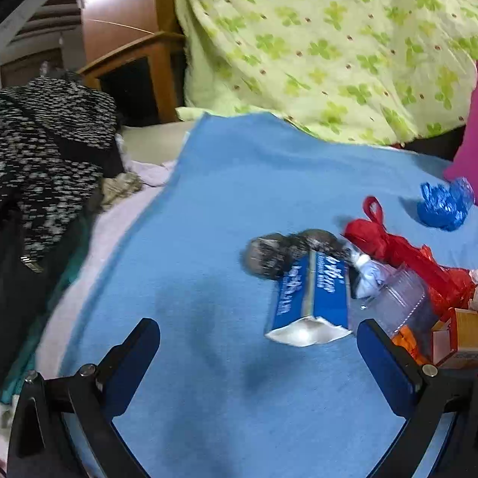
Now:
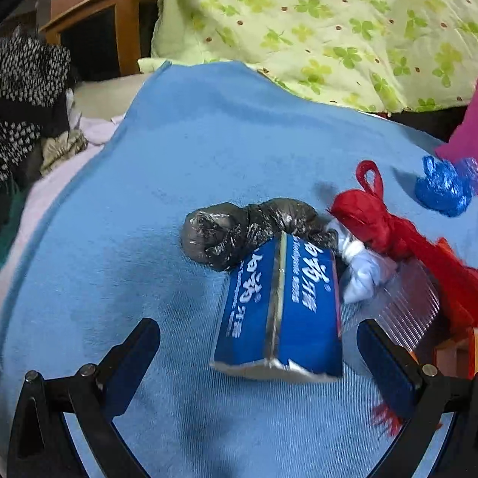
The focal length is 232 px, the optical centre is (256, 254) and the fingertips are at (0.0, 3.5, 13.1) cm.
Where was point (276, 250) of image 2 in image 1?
[307, 261]
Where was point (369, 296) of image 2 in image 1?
[375, 292]
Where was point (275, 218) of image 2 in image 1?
[307, 242]
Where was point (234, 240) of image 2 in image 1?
[282, 256]
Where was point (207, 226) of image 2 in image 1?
[265, 248]
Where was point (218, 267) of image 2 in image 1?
[270, 275]
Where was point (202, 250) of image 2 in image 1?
[261, 263]
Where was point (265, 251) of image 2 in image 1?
[301, 263]
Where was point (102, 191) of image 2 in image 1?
[170, 225]
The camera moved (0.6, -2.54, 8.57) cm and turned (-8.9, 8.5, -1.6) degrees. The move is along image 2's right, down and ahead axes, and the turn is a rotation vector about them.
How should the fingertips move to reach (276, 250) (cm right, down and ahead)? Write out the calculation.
In image 1: (307, 261)
Lens distortion: small
Without the rotation = (307, 261) rotated by (8.9, -8.5, 1.6) degrees = (272, 226)
Disparity in y = 226 - 250 = -24 px
Pixels from centre = 226 - 254 = -28 px
Depth = (focal length * move down - pixels from centre * move ahead) / disparity = (232 * (-2.54) - (-28) * 8.57) / (-24) = (-589.28 - (-239.96)) / (-24) = -349.32 / (-24) = 14.6 cm
Right of the camera = (x - centre x) * depth / focal length = (276 - 256) * 14.6 / 232 = 1.3 cm
Down from the camera = (y - centre y) * depth / focal length = (250 - 254) * 14.6 / 232 = -0.3 cm
From the fingertips = (right, down, depth) - fingertips = (1.3, -0.3, 14.6) - (0.0, 3.5, 13.1) = (1.3, -3.8, 1.5) cm
Between the fingers? no
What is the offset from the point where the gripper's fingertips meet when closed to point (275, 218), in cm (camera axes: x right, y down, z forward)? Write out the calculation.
In image 1: (307, 242)
Lens distortion: small
Without the rotation = (307, 242) rotated by (8.9, -8.5, 1.6) degrees = (273, 207)
Disparity in y = 207 - 218 = -11 px
Pixels from centre = 207 - 254 = -47 px
Depth = (focal length * move down - pixels from centre * move ahead) / disparity = (232 * (-2.54) - (-47) * 8.57) / (-11) = (-589.28 - (-402.79)) / (-11) = -186.49 / (-11) = 17.0 cm
Right of the camera = (x - centre x) * depth / focal length = (275 - 256) * 17.0 / 232 = 1.4 cm
Down from the camera = (y - centre y) * depth / focal length = (218 - 254) * 17.0 / 232 = -2.6 cm
From the fingertips = (right, down, depth) - fingertips = (1.4, -2.6, 17.0) - (0.0, 3.5, 13.1) = (1.4, -6.1, 3.9) cm
Between the fingers? no
